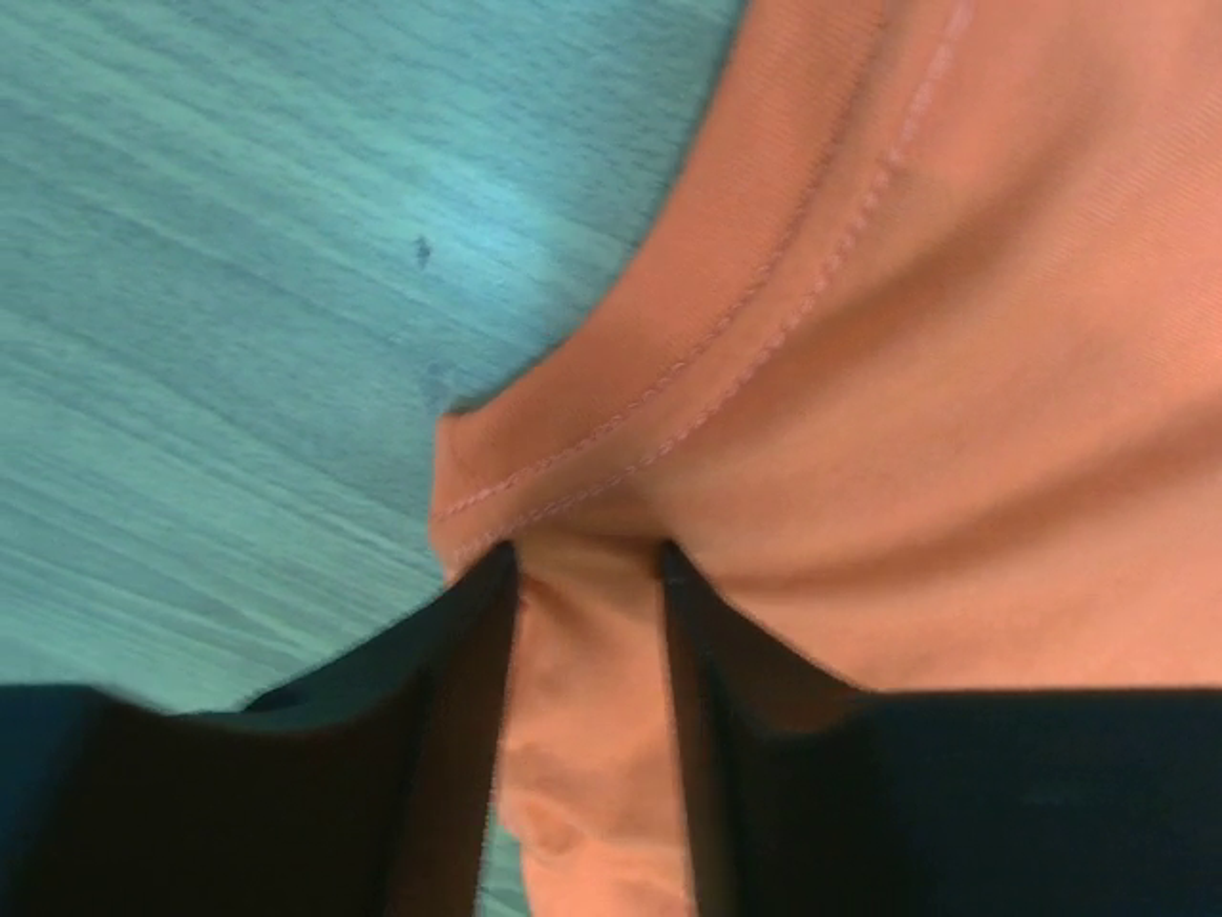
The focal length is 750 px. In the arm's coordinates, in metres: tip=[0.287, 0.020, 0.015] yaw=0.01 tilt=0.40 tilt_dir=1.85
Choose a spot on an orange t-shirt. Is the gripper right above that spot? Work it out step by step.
Orange t-shirt: at (898, 367)
Spot straight below the gripper: (587, 550)
Offset right in the image ≈ 0.053 m
Offset up in the image ≈ 0.040 m
Image right, in the arm's axes = (cos(yaw), sin(yaw)) = (cos(0.01), sin(0.01)) = (1.000, 0.010)
Image up, in the arm's axes = (-sin(yaw), cos(yaw)) = (-0.010, 1.000)
Move = offset right × image right + offset up × image up = 0.053 × (1.000, 0.010) + 0.040 × (-0.010, 1.000) = (0.053, 0.041) m
Goal = tip + move = (0.287, 0.020) + (0.053, 0.041) = (0.340, 0.061) m
Length of the move = √(0.053² + 0.041²) = 0.067 m
Lined up (within 0.02 m)? 0.067 ≥ 0.02, so no
